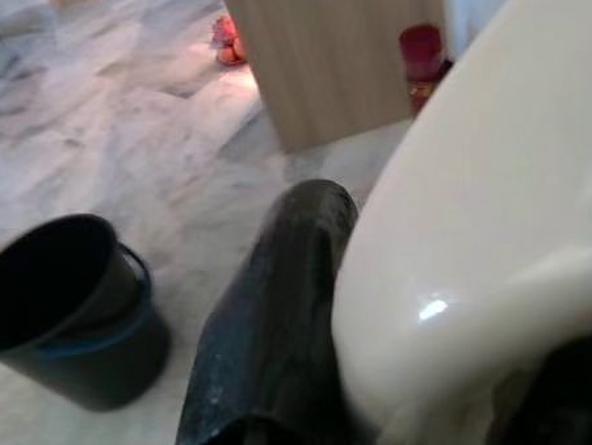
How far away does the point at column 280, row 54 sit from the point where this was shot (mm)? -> Depth: 1185 mm.
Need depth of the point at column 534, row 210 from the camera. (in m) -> About 0.055 m from the camera.
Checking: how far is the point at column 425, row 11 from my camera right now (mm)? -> 1136 mm, roughly.
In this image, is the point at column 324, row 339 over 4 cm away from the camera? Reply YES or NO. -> YES.
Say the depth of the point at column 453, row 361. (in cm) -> Approximately 6.2 cm.
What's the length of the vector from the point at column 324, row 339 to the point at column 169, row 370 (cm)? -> Just about 103.0 cm.
